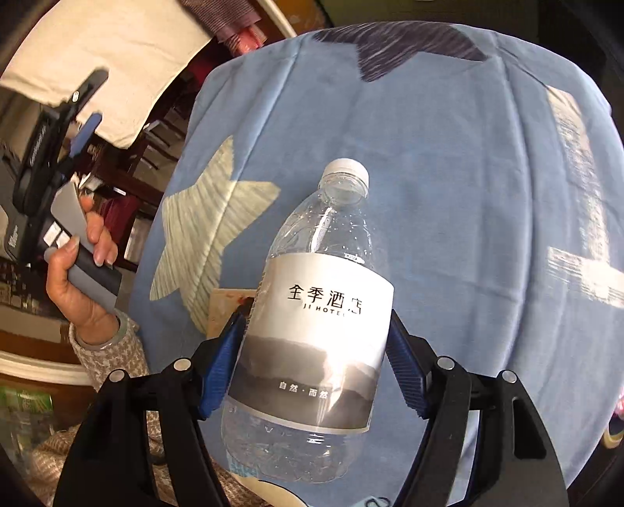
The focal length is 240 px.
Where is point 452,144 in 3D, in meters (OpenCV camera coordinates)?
(0.111, -0.087, 0.148)

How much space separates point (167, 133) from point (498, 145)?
2666 mm

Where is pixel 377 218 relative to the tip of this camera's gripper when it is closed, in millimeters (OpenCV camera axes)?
(46, -64, 34)

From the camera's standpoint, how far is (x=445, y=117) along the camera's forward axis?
154mm

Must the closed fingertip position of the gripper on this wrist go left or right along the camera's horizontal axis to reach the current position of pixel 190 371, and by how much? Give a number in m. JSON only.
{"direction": "left", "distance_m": 0.042}

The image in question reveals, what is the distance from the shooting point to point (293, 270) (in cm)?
9.7

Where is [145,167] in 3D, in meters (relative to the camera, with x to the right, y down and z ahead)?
(-1.841, -1.009, 2.102)

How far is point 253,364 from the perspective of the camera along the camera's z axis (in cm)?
8.6

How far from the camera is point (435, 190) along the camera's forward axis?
14.8cm

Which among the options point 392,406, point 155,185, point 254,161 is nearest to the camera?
point 392,406

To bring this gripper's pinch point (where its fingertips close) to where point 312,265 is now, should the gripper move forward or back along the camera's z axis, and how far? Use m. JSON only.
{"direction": "back", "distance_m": 0.034}

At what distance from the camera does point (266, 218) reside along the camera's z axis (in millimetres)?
206

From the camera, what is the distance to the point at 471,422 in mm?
99

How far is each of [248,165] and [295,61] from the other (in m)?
0.175

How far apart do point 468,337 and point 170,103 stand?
2.295 metres

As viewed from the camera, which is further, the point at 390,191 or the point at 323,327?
the point at 390,191

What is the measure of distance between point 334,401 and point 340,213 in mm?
89

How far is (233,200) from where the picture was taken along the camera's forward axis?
23.2 cm

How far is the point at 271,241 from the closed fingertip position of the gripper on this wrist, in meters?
0.091

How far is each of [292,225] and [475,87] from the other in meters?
0.219

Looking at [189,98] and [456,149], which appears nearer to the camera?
[456,149]

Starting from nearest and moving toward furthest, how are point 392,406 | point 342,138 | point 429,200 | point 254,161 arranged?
point 392,406 → point 429,200 → point 342,138 → point 254,161

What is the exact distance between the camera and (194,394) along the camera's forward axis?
0.063 meters

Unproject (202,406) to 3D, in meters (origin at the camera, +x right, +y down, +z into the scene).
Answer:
(-0.034, 0.048, 0.061)

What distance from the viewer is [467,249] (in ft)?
0.428

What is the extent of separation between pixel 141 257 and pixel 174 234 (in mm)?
96
